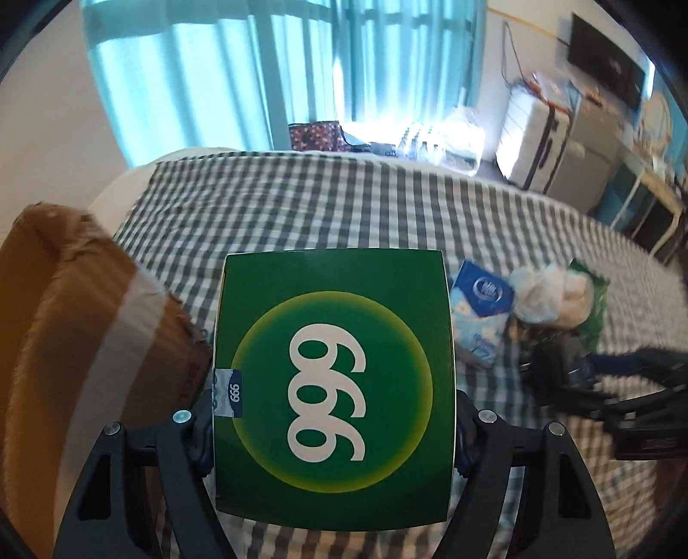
> Give me the depth of point (244, 134).
0.697 metres
> If you stretched a string from point (244, 134) straight to point (391, 438), how long would it be?
0.886 metres
> Less than 0.2 metres between the lens and point (241, 403)?
Yep
